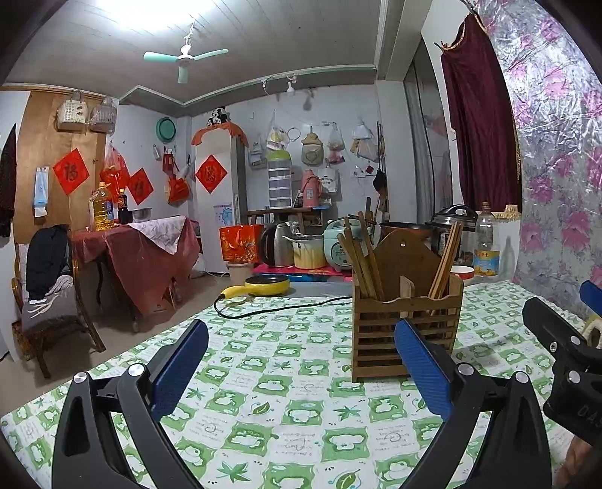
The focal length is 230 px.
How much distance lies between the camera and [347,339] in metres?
0.398

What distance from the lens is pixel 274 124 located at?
242.4 cm

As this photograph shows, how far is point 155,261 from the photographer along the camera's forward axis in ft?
4.685

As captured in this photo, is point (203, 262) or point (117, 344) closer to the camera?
point (117, 344)

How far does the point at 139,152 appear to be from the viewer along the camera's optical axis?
2016mm

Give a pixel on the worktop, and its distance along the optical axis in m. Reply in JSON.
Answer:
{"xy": [286, 395], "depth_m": 0.250}

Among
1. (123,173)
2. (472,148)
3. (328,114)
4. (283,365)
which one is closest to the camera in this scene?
(283,365)

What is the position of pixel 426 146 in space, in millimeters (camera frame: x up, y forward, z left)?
(1149, 1977, -1292)

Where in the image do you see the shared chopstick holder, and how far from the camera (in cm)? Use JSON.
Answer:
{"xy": [382, 308], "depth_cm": 25.8}

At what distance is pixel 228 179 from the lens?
233.8 cm

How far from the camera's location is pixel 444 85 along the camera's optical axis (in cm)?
94.0

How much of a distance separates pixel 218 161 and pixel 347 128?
4.863ft

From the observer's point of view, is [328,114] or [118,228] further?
[328,114]

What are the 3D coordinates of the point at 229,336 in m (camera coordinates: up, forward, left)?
(-0.156, 0.417, 0.141)

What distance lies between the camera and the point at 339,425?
0.194 meters

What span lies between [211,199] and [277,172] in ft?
2.788

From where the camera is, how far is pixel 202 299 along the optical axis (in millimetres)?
1948

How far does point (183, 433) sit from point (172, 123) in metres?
3.456

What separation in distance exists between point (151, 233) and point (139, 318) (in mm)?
667
